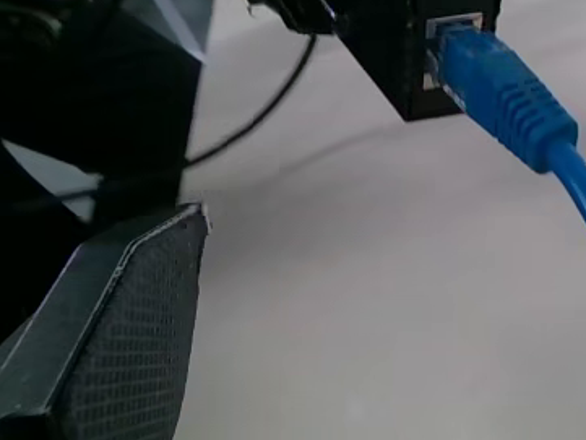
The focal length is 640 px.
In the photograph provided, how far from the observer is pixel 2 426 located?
0.060 metres

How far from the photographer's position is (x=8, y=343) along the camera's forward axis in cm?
6.8

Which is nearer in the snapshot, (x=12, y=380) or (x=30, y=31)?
(x=12, y=380)

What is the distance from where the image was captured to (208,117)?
39.2 cm

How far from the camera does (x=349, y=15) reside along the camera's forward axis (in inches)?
5.55

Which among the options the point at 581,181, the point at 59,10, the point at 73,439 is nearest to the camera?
the point at 73,439

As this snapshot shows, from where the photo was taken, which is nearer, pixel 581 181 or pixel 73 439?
pixel 73 439

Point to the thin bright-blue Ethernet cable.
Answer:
(521, 111)

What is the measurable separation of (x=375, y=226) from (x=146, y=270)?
0.699 ft

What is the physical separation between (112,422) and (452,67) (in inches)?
3.32

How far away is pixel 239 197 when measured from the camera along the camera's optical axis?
1.101 ft

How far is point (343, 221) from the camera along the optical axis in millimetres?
296

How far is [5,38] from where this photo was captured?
0.318 meters

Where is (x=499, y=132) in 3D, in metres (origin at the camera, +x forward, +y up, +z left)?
(0.107, 0.015, -0.036)

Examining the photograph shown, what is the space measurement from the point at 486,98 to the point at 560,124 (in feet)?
0.049

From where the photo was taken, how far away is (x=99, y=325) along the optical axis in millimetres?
68

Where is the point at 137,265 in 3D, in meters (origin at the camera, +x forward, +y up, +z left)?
(0.077, -0.005, 0.018)
